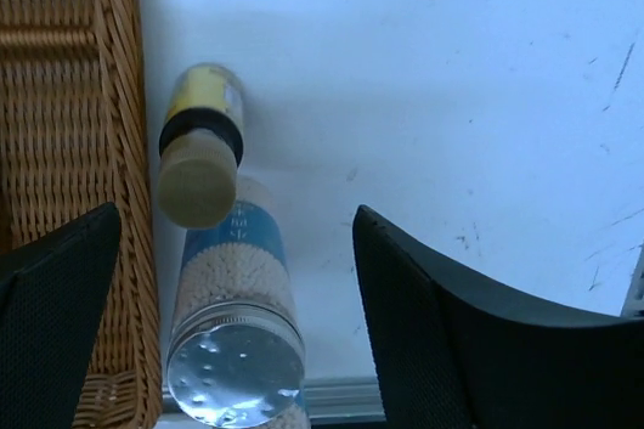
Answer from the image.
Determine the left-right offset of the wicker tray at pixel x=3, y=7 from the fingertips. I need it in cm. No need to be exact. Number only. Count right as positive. -14
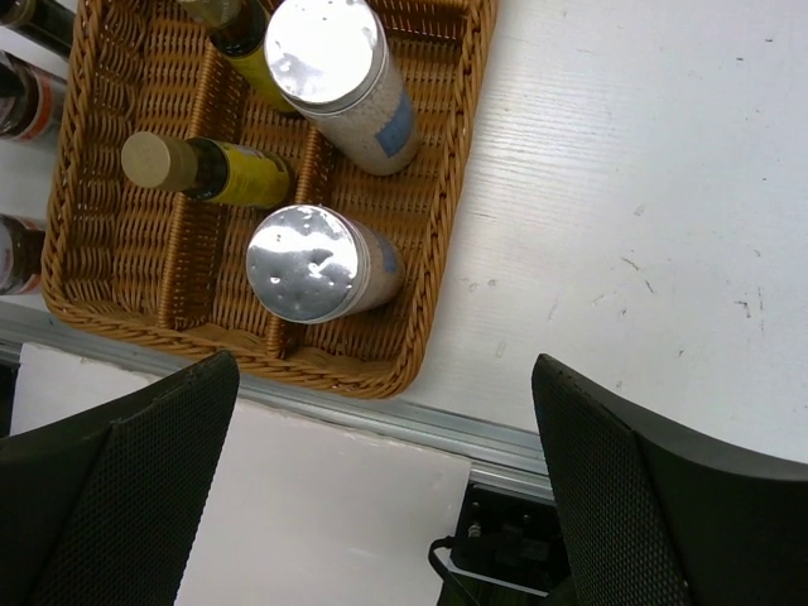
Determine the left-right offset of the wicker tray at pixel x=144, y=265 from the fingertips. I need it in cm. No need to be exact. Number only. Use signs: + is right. -21
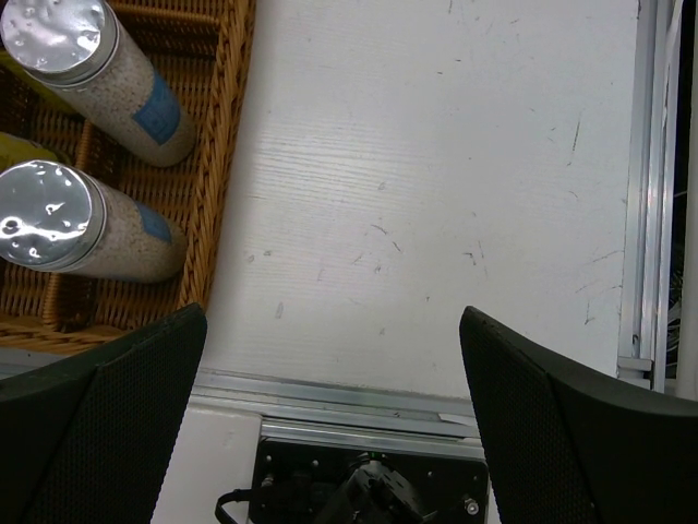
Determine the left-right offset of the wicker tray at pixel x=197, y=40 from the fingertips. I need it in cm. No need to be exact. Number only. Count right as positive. -12
